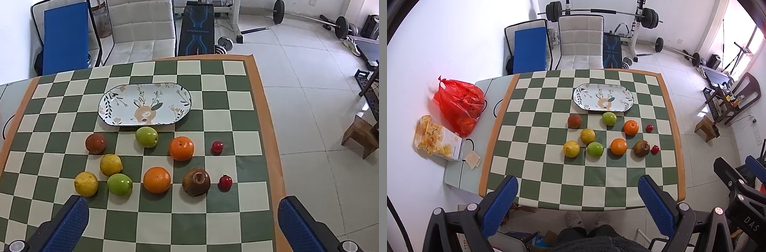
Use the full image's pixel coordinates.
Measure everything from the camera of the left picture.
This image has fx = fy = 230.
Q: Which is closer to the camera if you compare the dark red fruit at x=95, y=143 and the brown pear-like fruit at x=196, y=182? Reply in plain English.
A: The nearer to the camera, of the dark red fruit at x=95, y=143 and the brown pear-like fruit at x=196, y=182, is the brown pear-like fruit.
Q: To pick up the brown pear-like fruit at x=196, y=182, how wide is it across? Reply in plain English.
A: The estimated width of the brown pear-like fruit at x=196, y=182 is 6 cm.
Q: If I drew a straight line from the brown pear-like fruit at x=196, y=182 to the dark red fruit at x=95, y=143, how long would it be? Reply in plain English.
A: Measured point to point, the brown pear-like fruit at x=196, y=182 and the dark red fruit at x=95, y=143 are 28 cm apart.
